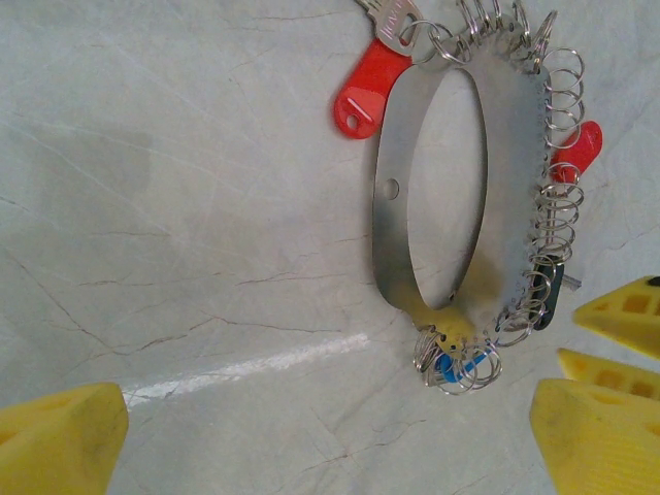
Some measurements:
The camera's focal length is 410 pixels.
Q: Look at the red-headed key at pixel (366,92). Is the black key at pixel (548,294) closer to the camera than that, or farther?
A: farther
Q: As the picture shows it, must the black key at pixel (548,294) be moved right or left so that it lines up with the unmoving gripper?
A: left
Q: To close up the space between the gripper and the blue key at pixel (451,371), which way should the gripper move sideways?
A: right
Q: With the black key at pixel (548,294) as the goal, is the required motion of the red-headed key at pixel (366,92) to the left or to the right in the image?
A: right
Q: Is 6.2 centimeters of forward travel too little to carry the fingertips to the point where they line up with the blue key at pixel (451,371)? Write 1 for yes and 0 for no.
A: 1
